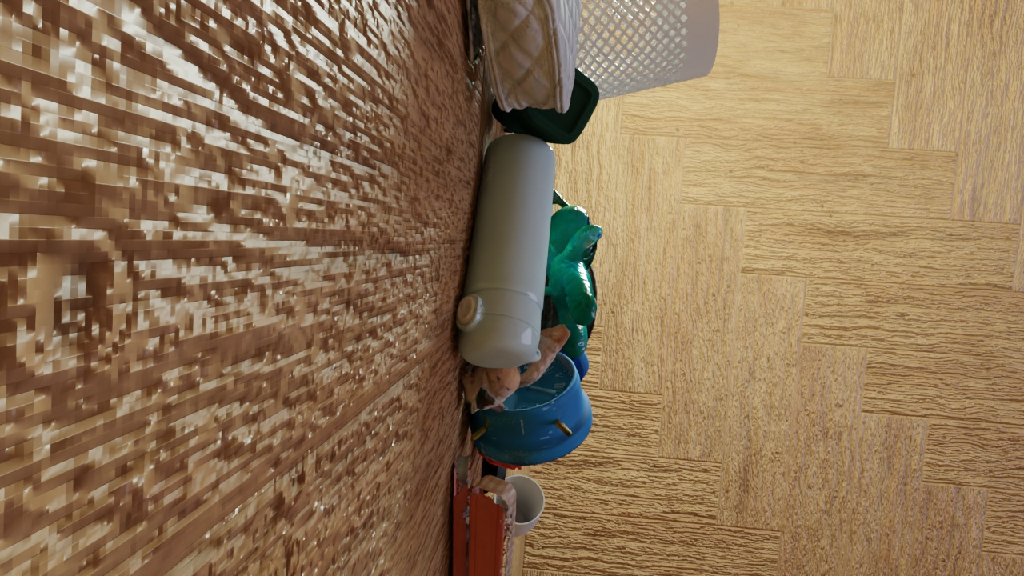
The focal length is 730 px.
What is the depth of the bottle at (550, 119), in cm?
67.6
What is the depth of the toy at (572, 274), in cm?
71.5
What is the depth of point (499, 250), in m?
0.581
